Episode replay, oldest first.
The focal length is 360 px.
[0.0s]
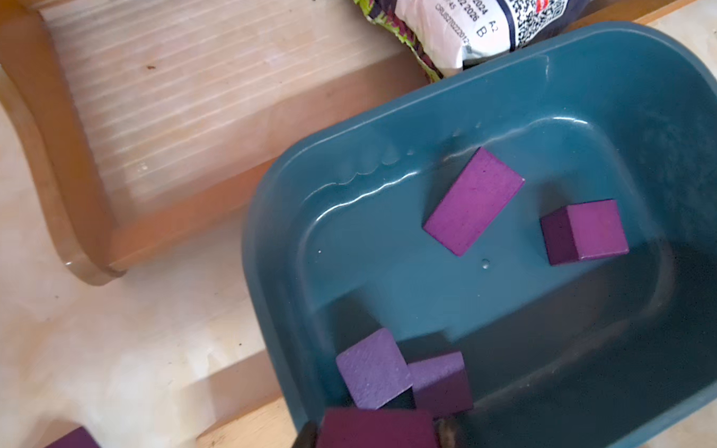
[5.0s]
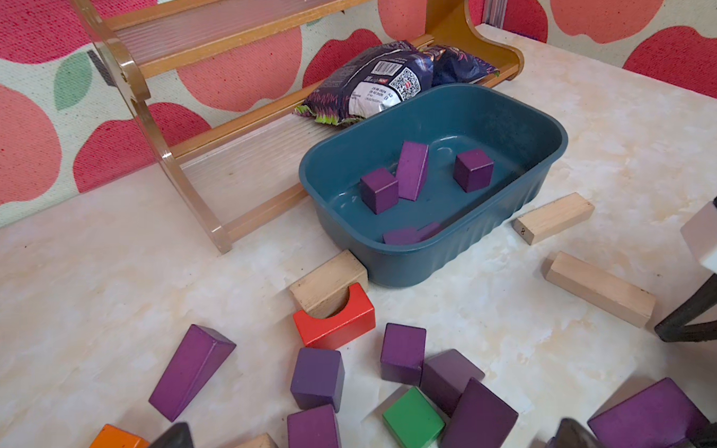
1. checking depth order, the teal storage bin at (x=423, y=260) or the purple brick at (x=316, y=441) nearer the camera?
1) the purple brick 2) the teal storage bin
1)
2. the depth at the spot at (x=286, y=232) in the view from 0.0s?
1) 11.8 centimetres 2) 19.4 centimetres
2)
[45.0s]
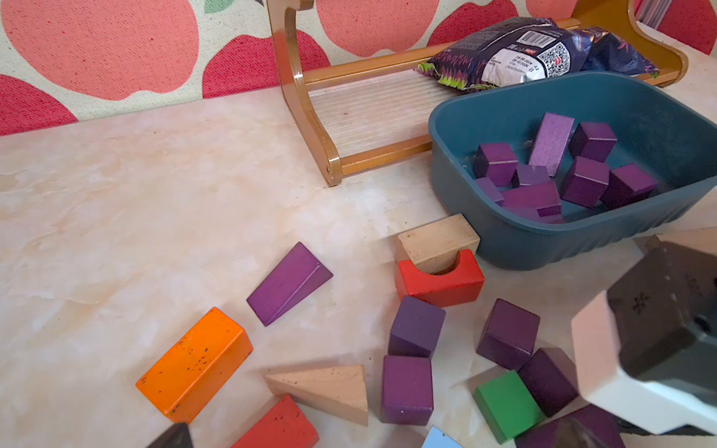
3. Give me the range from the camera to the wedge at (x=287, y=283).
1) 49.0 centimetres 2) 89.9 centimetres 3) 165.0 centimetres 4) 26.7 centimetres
4)
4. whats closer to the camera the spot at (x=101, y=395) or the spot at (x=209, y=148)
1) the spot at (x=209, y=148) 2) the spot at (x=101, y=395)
2)
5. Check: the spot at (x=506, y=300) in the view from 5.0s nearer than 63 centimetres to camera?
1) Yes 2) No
1)
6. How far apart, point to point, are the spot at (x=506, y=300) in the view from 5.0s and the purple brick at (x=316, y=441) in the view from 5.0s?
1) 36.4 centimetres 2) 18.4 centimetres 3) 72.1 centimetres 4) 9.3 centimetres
2)
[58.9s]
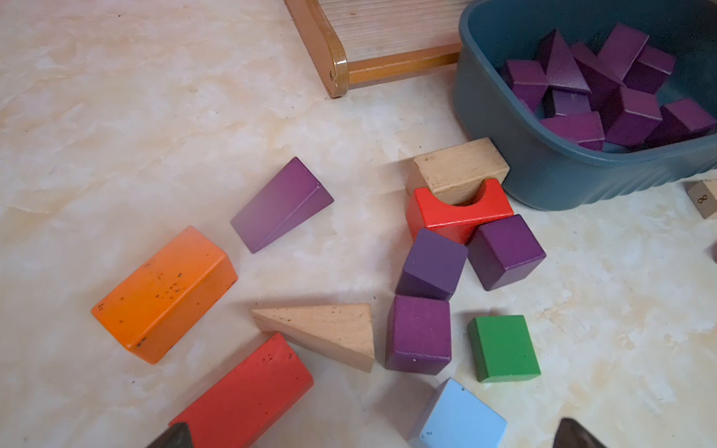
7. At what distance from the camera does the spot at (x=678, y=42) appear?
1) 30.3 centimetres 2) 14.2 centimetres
1)
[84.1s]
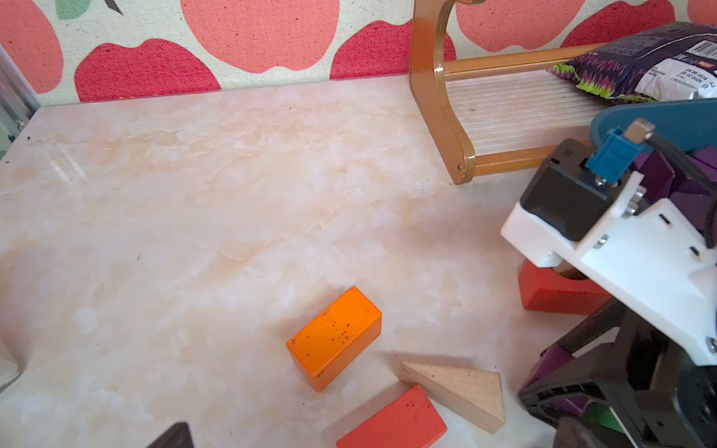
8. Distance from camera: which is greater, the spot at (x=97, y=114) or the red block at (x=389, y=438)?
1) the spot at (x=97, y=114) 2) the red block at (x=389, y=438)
1)
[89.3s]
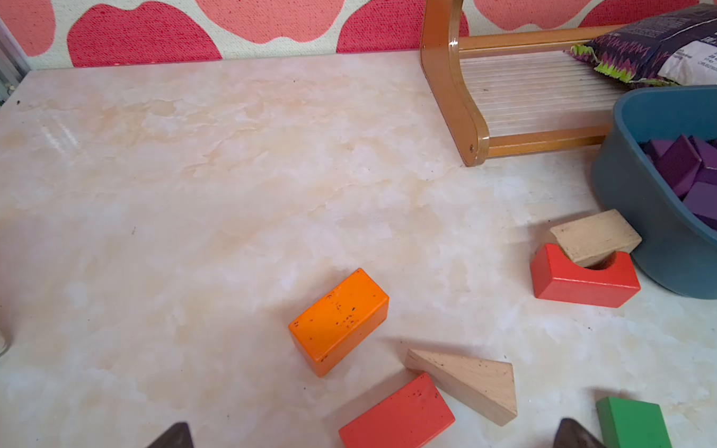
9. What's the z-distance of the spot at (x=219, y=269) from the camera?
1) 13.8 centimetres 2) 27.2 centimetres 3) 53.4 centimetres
2)
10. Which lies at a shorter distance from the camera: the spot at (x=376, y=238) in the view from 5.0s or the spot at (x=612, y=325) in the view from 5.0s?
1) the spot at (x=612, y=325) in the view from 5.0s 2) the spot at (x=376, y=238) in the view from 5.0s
1)
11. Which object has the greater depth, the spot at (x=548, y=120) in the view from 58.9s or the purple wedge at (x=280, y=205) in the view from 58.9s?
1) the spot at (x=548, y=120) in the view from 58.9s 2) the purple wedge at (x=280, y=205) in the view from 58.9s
1)
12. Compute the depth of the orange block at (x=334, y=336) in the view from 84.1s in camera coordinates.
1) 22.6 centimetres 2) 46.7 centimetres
1)
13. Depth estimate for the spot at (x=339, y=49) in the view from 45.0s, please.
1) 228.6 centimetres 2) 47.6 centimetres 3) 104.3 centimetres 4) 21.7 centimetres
2)
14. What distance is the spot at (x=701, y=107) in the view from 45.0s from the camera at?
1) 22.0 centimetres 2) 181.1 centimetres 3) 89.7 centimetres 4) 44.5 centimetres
4)
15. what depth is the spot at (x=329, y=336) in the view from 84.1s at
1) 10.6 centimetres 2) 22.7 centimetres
2)
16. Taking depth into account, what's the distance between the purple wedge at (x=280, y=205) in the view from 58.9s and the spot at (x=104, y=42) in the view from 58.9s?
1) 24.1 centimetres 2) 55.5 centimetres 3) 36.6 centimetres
1)
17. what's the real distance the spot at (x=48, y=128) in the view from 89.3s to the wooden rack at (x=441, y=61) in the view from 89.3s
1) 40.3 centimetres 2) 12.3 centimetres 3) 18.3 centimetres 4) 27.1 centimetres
1)
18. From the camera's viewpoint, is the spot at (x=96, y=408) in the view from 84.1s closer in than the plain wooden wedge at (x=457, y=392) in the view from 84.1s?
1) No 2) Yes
1)
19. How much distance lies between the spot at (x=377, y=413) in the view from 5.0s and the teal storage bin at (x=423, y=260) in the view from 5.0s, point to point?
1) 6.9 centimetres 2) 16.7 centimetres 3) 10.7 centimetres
3)
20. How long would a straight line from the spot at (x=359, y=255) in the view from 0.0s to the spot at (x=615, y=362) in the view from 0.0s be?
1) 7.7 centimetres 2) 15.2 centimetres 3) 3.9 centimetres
2)
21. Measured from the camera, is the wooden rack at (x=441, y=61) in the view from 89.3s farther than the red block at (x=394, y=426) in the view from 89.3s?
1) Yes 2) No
1)
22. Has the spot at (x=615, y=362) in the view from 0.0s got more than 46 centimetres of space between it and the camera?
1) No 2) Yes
1)
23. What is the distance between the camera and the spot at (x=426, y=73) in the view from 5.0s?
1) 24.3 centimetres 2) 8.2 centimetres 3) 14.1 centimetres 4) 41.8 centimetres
4)
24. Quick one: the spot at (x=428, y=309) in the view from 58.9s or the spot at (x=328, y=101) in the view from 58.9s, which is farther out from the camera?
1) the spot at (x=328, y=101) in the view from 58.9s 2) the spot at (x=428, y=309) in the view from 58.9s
1)
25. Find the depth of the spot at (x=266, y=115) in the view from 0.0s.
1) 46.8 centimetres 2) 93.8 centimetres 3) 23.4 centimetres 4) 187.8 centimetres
3)
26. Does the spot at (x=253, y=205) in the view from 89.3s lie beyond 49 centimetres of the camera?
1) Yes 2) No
2)
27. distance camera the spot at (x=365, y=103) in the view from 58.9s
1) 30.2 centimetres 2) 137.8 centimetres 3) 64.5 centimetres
1)
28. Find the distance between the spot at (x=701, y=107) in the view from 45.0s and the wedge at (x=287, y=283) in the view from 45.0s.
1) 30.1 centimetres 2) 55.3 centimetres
2)
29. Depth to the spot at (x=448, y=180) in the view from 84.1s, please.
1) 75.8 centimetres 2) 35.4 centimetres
2)
